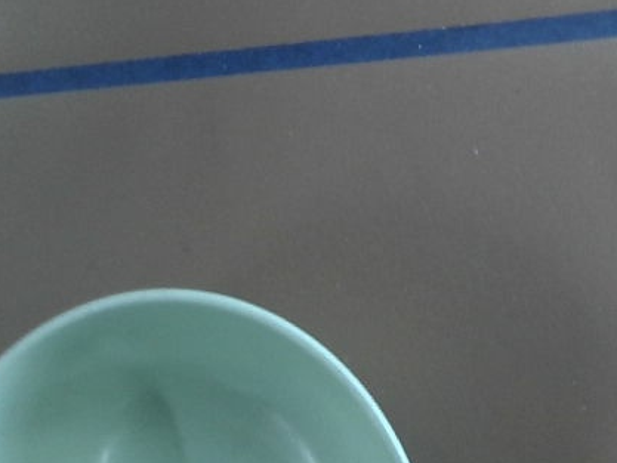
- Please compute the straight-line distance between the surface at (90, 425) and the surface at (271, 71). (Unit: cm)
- 13 cm
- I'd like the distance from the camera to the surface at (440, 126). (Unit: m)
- 0.23 m
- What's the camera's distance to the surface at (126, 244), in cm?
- 25 cm
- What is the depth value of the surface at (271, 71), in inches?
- 10 in
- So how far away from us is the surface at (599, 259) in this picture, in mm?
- 215 mm
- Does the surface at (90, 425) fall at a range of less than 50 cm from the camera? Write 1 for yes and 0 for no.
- 1
